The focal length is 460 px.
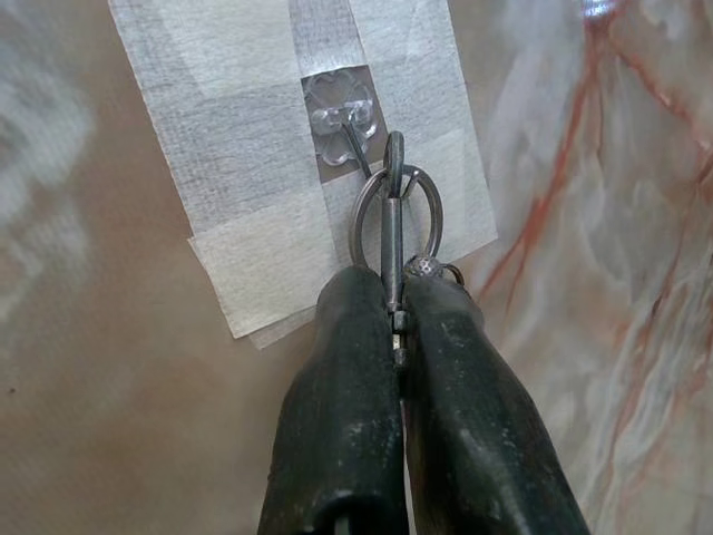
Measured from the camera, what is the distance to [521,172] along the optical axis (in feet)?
0.524

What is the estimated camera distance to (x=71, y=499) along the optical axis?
3.72 inches

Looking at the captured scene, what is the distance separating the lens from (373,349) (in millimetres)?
70

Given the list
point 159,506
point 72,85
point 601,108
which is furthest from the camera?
point 601,108

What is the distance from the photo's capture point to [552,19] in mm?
151

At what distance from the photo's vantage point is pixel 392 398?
0.063 meters

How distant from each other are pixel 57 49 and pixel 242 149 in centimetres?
3.6

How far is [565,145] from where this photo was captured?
17.3 cm

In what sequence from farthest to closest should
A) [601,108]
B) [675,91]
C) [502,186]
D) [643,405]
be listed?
[643,405]
[675,91]
[601,108]
[502,186]

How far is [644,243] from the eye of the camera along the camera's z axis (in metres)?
0.238

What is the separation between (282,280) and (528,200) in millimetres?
102

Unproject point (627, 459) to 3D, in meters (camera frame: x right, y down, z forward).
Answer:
(0.185, 0.132, 0.307)

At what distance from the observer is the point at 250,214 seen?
10.3 centimetres

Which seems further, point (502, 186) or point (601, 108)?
point (601, 108)

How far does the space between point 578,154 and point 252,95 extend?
0.139 metres

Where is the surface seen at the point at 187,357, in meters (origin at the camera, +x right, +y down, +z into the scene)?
(-0.039, 0.020, 0.102)

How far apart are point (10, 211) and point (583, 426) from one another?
0.267 m

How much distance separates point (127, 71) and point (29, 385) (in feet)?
0.204

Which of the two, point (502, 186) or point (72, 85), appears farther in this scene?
point (502, 186)

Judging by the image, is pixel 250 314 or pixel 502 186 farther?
pixel 502 186

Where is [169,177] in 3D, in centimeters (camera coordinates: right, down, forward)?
(-3.9, -1.8, 9.1)

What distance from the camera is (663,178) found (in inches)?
9.20

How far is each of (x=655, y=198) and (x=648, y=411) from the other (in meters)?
0.162
